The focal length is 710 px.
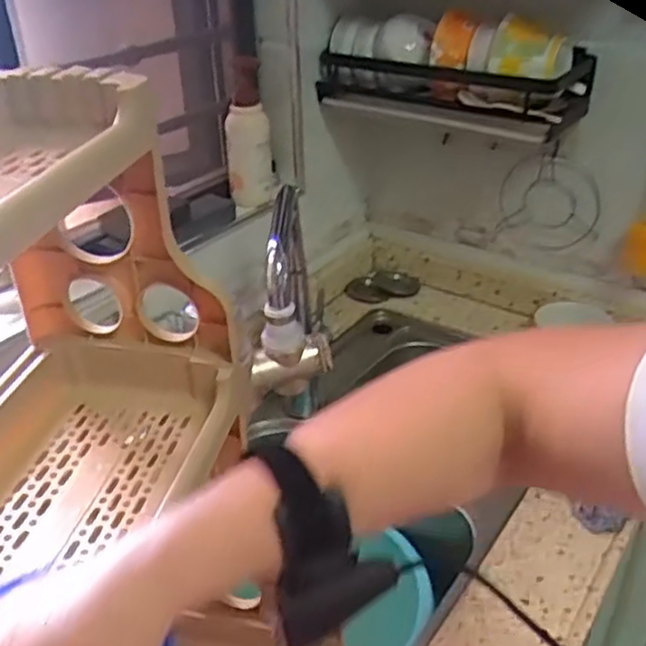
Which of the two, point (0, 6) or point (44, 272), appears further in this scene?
point (0, 6)

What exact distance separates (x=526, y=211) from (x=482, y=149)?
142mm

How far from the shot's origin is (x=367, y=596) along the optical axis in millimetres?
375

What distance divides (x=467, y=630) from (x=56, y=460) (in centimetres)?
43.9

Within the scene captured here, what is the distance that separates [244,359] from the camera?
70.7 cm

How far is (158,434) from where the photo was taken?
512 mm

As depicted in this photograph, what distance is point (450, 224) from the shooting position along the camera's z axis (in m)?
1.212

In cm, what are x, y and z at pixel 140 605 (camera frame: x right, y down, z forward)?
(-8.3, 12.8, 32.3)

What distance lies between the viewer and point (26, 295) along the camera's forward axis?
533 millimetres

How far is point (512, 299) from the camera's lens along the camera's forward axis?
1.180 metres

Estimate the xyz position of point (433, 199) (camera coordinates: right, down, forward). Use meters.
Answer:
(0.182, -0.204, 1.168)

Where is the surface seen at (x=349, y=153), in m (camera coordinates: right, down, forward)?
(0.042, -0.271, 1.131)

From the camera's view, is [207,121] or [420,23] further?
[207,121]

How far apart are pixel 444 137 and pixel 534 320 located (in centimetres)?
33.3

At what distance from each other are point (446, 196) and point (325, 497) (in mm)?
867

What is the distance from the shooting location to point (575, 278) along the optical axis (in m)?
1.112

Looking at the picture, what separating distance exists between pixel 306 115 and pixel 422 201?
0.239 m

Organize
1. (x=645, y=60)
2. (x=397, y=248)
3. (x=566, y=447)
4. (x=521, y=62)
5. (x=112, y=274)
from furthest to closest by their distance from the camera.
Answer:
1. (x=397, y=248)
2. (x=645, y=60)
3. (x=521, y=62)
4. (x=112, y=274)
5. (x=566, y=447)

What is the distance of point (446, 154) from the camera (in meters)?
1.053

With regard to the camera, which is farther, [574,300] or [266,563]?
[574,300]

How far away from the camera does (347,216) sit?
1.249 metres

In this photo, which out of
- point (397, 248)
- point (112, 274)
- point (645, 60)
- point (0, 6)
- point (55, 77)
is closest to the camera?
point (55, 77)

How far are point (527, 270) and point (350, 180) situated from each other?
0.329 m
